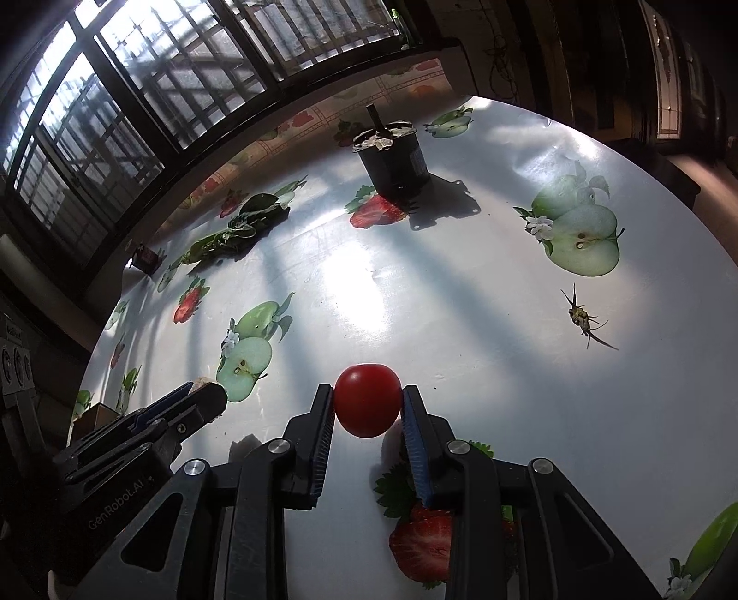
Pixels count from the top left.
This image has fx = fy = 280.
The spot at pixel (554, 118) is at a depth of 0.73 m.
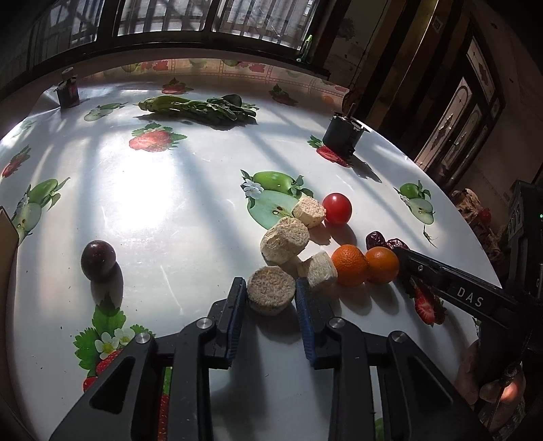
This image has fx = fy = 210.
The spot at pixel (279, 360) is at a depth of 0.10 m.
